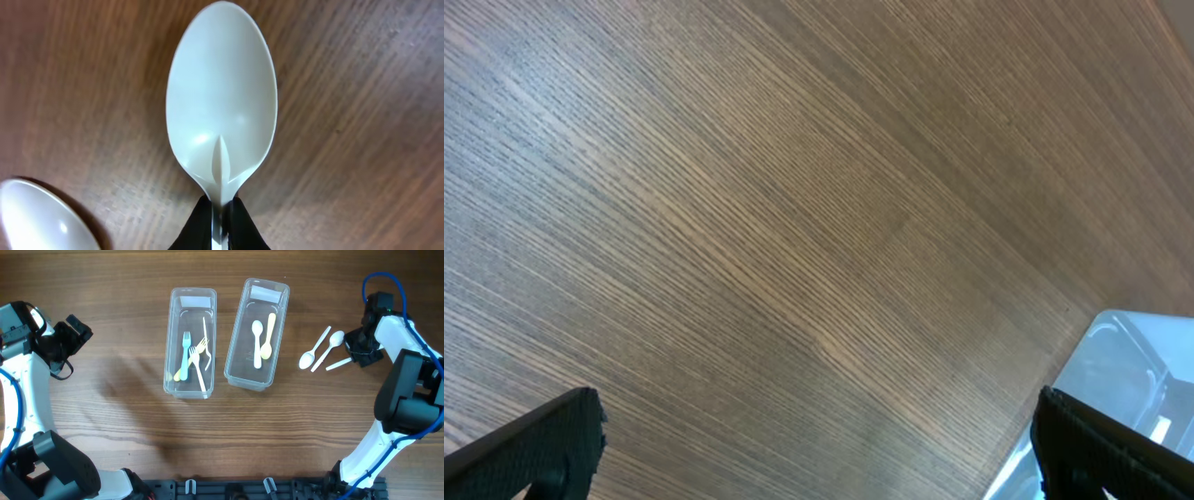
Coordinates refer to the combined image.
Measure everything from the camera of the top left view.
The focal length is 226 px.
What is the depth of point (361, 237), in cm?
10.3
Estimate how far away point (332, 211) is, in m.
0.099
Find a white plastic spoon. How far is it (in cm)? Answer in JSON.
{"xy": [221, 97], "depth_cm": 7.9}
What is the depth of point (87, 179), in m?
0.096
